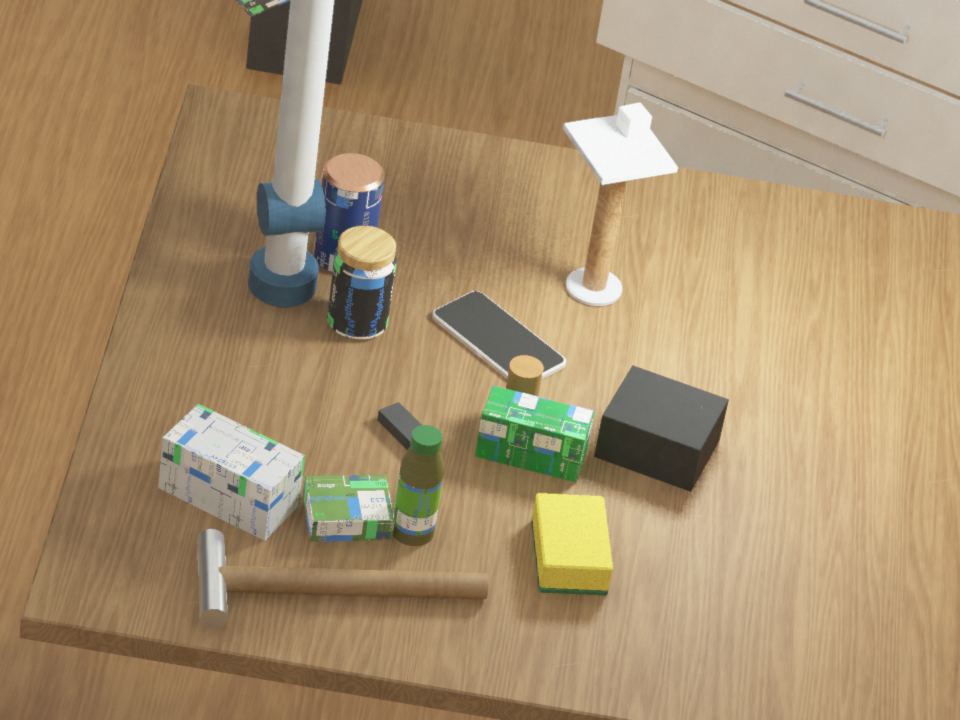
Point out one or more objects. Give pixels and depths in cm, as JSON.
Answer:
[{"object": "jar", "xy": [362, 283], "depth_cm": 359.3}, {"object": "box", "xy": [661, 428], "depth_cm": 351.2}]

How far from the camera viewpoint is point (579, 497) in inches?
135.76

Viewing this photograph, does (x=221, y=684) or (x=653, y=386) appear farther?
(x=221, y=684)

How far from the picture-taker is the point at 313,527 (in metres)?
3.393

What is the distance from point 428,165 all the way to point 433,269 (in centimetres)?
18.7

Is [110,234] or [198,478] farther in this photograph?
[110,234]

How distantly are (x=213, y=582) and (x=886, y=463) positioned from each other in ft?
2.459

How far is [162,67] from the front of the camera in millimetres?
5582

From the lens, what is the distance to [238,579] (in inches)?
130.83

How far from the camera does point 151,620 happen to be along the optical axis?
10.816ft

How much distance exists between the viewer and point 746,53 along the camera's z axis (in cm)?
480.5

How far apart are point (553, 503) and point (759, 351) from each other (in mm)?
393

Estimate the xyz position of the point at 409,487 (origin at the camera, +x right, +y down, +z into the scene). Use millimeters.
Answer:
(-69, 125, 3373)

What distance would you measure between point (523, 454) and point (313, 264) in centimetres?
34.2

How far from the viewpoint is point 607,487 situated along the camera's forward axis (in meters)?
3.522

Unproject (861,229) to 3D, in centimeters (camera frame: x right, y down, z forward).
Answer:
(43.3, -14.8, 390.7)

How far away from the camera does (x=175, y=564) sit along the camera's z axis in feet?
11.020
